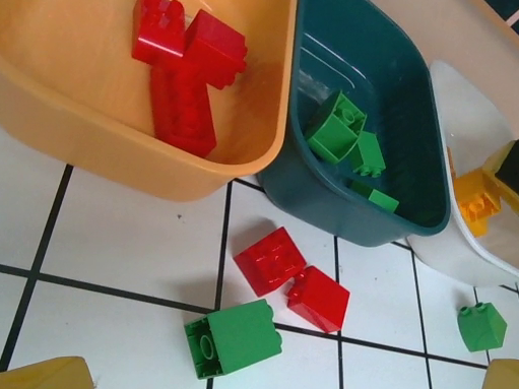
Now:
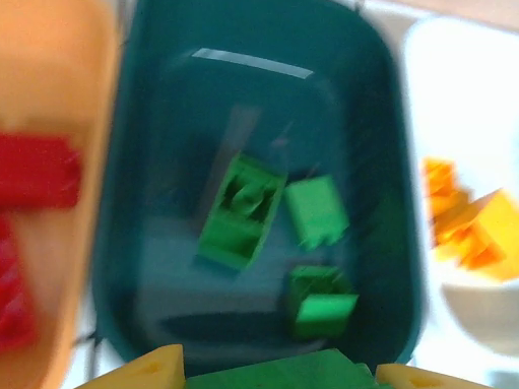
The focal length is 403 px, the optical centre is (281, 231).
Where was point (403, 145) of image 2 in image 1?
[434, 119]
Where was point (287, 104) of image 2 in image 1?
[347, 86]
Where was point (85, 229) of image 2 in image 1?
[289, 77]
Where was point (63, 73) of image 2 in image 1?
[222, 4]
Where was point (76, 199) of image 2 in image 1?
[231, 82]
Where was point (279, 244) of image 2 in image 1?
[342, 165]
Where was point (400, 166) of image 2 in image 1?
[431, 130]
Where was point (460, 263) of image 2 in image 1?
hidden
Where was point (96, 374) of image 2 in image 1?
[233, 198]
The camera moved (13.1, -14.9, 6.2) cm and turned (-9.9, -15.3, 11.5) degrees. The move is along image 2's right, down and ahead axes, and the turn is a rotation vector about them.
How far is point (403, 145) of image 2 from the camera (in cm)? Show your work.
Match in image 1: (434, 119)
Lens distortion: small
With the camera's turn undone = (434, 119) rotated by (9.9, 15.3, -11.5) degrees = (552, -34)
Shift in y = -34 - 145 = -179 px
Pixels from centre = -34 - 231 = -265 px
Depth = (focal length * move down - pixels from centre * move ahead) / shift = (403 * (-14.9) - (-265) * 6.2) / (-179) = (-6004.7 - (-1643)) / (-179) = -4361.7 / (-179) = 24.4 cm
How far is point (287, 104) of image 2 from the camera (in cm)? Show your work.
Match in image 1: (347, 86)
Lens distortion: small
With the camera's turn undone = (347, 86) rotated by (9.9, 15.3, -11.5) degrees = (432, -39)
Shift in x = 432 - 287 = 145 px
Pixels from centre = 432 - 281 = 151 px
Depth = (focal length * move right - pixels from centre * move ahead) / shift = (403 * 13.1 - 151 * 6.2) / 145 = (5279.3 - 936.2) / 145 = 4343.1 / 145 = 30.0 cm
